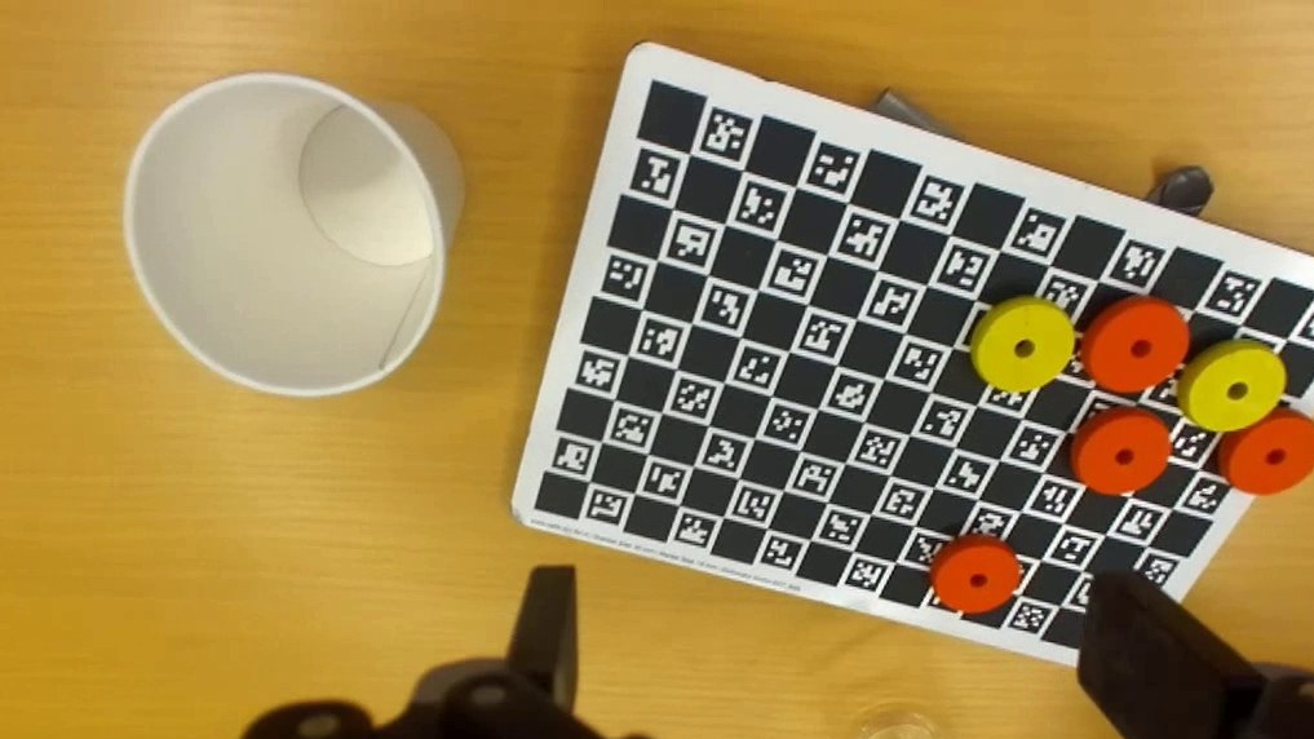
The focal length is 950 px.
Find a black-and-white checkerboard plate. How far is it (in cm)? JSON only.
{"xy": [774, 443], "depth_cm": 39.1}
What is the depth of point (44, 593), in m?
0.443
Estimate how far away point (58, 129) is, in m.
0.352
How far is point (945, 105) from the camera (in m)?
0.346
